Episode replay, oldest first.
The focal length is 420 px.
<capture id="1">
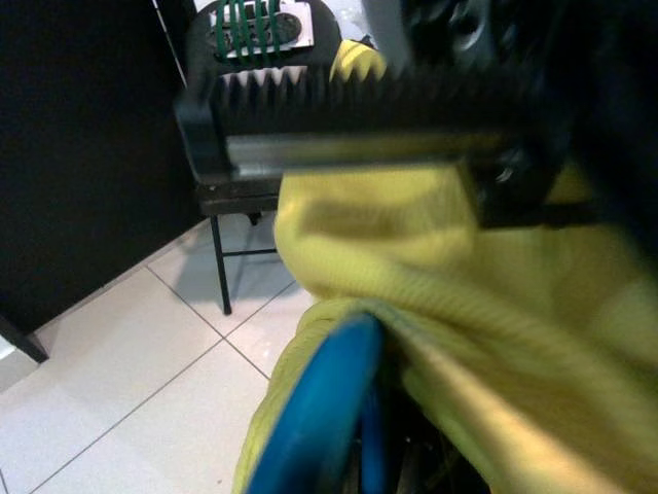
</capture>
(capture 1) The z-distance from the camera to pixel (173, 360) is 0.999m.
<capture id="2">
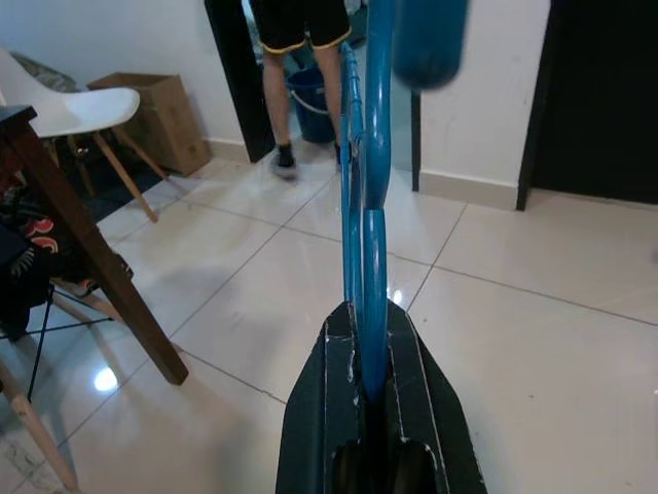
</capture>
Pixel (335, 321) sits 0.087m from the camera.
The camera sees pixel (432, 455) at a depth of 0.061m.
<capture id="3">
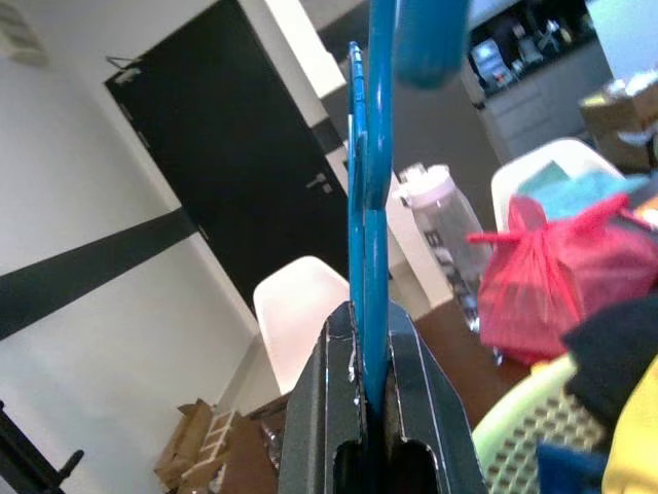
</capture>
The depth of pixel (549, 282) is 0.429m.
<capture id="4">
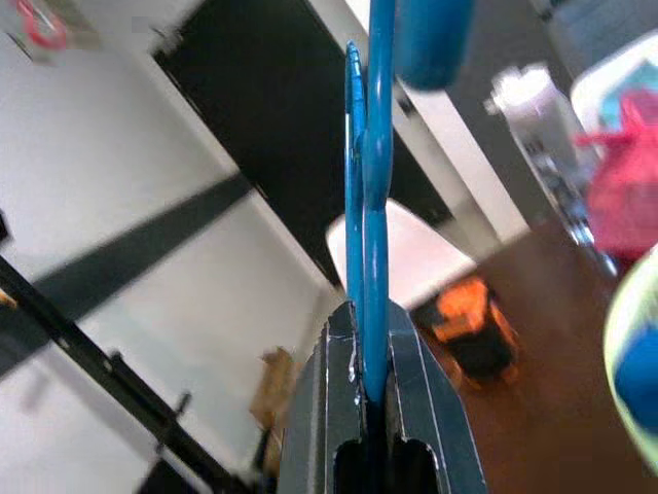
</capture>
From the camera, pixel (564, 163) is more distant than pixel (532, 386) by 0.096m.
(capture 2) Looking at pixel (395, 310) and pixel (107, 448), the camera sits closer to pixel (395, 310).
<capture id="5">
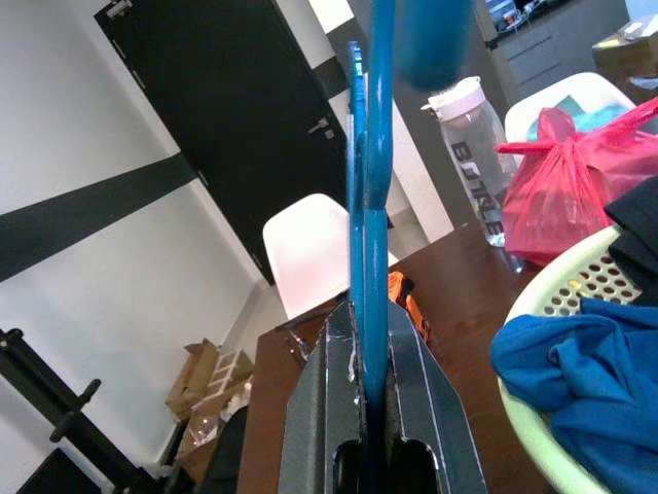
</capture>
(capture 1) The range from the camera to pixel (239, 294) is 1.110m.
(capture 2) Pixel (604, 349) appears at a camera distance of 0.866m.
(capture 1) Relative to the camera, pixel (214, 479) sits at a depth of 0.815m.
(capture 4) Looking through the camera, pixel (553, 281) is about 0.515m away.
